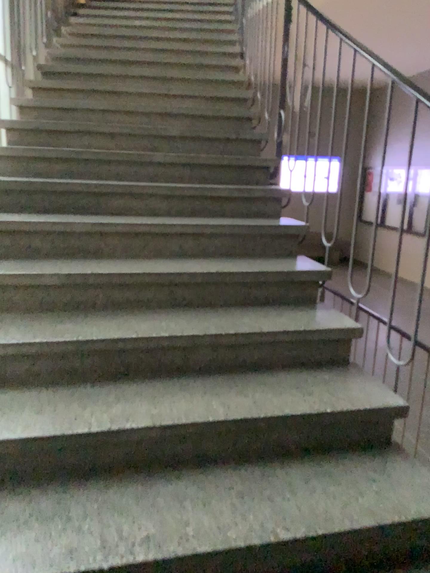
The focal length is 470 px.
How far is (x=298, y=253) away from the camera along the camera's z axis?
2.24 m

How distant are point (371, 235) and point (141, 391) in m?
1.02

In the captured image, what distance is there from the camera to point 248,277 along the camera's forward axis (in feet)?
6.38

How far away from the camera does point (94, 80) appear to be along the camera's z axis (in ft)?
11.3

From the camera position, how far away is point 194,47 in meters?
4.17

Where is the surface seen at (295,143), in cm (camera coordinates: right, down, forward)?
(44, -74, 252)

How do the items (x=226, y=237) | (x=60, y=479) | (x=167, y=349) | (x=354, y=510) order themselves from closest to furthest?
(x=354, y=510) < (x=60, y=479) < (x=167, y=349) < (x=226, y=237)

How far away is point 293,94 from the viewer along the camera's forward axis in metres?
2.51

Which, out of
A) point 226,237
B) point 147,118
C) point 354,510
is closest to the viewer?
point 354,510

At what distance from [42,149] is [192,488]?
2.03 m

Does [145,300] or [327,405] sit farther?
[145,300]

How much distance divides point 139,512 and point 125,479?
0.49ft

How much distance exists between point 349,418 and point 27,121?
2470mm

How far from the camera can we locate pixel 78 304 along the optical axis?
183 cm

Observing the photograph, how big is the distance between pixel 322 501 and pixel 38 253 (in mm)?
1502

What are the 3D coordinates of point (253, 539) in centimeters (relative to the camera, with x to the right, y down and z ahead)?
(9, 63, 113)

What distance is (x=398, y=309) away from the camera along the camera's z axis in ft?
5.30

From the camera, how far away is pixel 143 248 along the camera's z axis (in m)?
2.13

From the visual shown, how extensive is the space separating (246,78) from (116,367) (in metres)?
2.71

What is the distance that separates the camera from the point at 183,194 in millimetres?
2443

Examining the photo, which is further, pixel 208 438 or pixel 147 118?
pixel 147 118

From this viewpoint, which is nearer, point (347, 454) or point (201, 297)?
point (347, 454)

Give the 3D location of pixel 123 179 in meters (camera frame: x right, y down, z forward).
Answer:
(-0.49, -0.54, 2.51)
